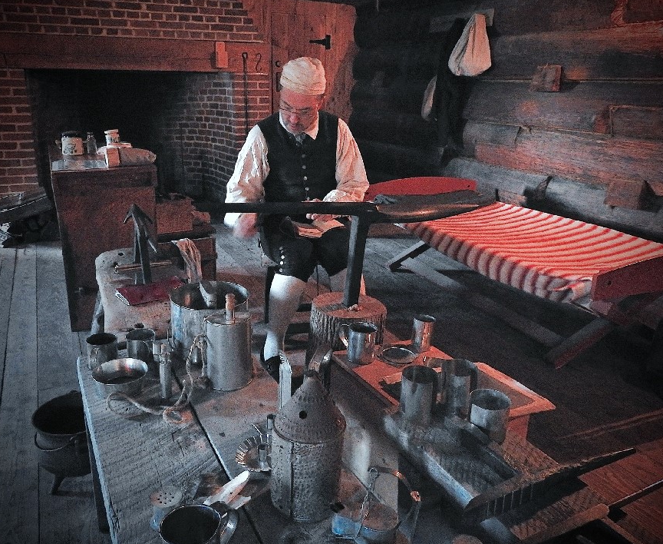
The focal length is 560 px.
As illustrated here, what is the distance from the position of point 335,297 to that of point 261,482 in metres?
1.22

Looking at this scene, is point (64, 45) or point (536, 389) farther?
point (64, 45)

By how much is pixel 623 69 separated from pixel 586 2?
2.13ft

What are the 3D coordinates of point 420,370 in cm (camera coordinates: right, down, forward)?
(25, 27, 155)

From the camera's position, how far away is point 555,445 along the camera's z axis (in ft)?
8.63

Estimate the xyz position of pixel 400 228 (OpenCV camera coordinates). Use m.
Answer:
(0.69, -0.43, 5.52)

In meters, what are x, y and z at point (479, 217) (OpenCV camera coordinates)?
(1.17, -0.43, 4.43)

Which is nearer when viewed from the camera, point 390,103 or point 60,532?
point 60,532

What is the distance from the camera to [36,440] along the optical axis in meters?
2.16

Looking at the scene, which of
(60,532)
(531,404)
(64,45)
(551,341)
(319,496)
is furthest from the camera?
(64,45)

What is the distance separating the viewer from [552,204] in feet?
14.9

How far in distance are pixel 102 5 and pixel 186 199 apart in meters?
2.77

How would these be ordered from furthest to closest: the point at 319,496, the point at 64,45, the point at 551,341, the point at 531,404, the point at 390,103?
the point at 390,103 > the point at 64,45 > the point at 551,341 > the point at 531,404 > the point at 319,496

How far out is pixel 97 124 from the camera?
680 centimetres

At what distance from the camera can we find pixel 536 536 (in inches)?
45.4

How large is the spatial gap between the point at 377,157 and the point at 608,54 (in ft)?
10.4

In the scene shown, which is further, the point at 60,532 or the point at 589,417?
the point at 589,417

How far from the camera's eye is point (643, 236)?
3.84 meters

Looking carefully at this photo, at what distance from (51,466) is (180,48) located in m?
4.88

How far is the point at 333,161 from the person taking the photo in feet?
10.9

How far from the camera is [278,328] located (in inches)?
121

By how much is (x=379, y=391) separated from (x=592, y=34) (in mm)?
3667

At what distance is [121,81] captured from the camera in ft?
22.2
